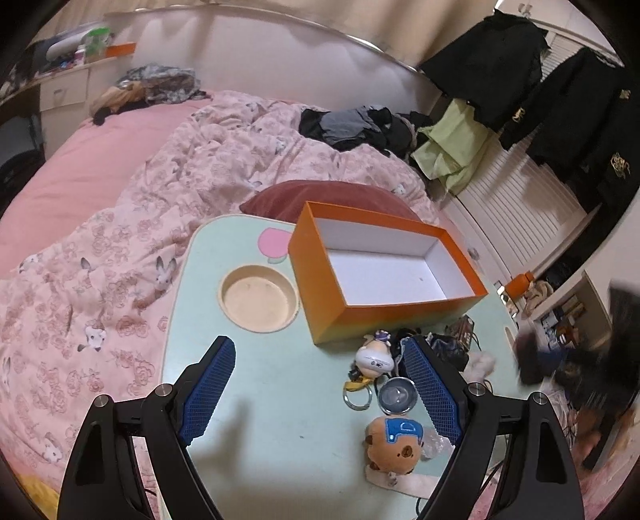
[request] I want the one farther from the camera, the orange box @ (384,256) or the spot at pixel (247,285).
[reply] orange box @ (384,256)
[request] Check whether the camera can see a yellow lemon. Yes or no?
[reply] no
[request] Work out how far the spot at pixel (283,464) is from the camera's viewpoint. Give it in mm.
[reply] 140
